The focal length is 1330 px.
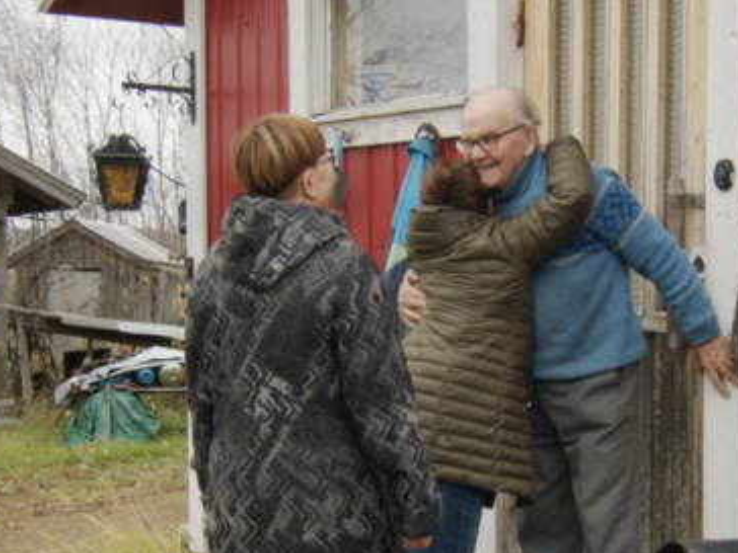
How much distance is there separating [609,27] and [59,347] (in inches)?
625

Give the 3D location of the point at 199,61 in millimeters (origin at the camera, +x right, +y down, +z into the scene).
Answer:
(-792, -1008, 6368)

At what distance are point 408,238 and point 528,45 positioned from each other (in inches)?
46.6

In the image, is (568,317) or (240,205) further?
(568,317)

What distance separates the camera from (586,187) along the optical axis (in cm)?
346

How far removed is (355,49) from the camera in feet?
18.1

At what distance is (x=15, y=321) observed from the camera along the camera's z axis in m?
15.2

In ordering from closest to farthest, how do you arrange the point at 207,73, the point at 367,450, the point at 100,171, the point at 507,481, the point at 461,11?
the point at 367,450 < the point at 507,481 < the point at 461,11 < the point at 207,73 < the point at 100,171

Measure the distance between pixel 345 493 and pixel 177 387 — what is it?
11.3 metres

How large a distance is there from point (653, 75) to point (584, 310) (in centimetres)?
96

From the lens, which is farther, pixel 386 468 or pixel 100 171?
pixel 100 171

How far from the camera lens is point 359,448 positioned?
9.53ft

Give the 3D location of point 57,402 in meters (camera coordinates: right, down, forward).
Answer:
(-3.21, 1.30, 13.92)

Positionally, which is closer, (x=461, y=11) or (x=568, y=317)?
(x=568, y=317)

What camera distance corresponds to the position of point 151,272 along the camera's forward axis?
2501 centimetres

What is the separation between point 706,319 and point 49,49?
125 feet

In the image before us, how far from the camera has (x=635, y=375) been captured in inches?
145

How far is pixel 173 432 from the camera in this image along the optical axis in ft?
42.3

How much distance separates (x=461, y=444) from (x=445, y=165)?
760 millimetres

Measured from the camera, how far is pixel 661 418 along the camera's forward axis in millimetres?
4204

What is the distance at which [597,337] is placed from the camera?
3.64 metres

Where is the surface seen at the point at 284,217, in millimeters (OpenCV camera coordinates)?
(-181, -127, 2902)

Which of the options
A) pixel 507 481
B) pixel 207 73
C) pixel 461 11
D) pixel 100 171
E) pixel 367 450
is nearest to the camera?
pixel 367 450
